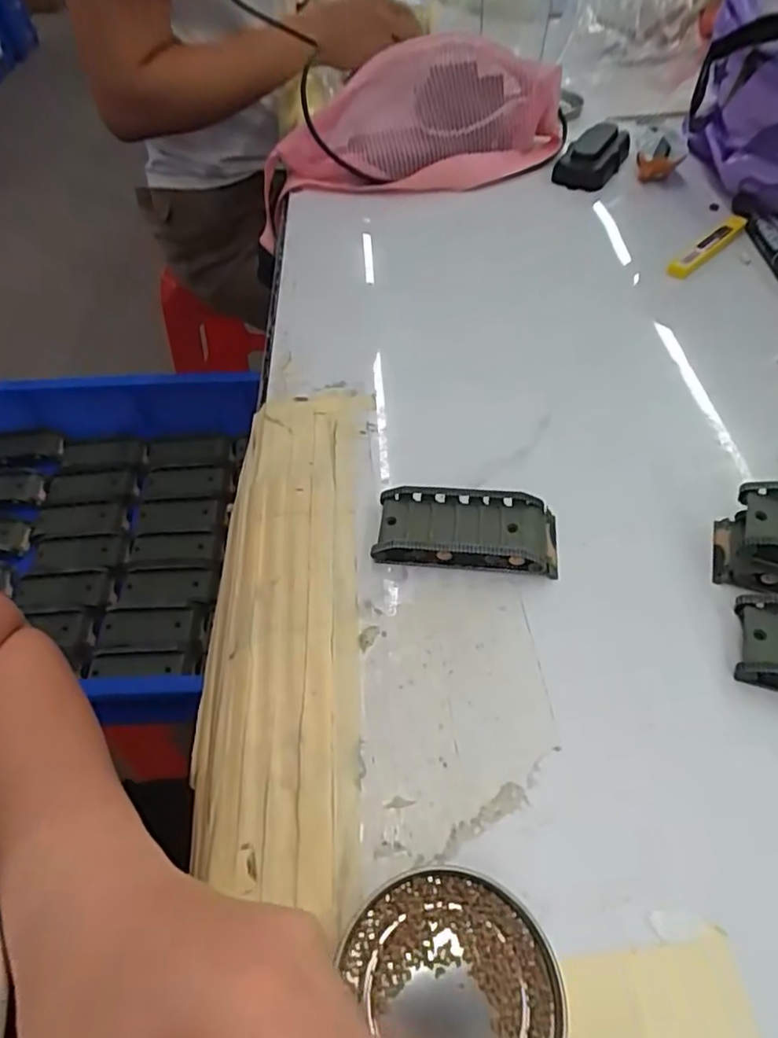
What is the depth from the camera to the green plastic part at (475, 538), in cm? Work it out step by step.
Edge pixels: (380, 521), (556, 538)
Actual size across the line of sight ~ 9.7 cm
Size in the image = sqrt((556 - 380)**2 + (538 - 521)**2) = 177 px
Focal length ~ 620 px
Depth = focal length * actual size / size in the image = 620 * 9.7 / 177 = 34.0 cm
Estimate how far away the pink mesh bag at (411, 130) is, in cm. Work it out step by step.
Edge pixels: (265, 170), (561, 76)
Actual size across the line of sight ~ 30.4 cm
Size in the image = sqrt((561 - 265)**2 + (170 - 76)**2) = 311 px
Depth = focal length * actual size / size in the image = 620 * 30.4 / 311 = 60.6 cm
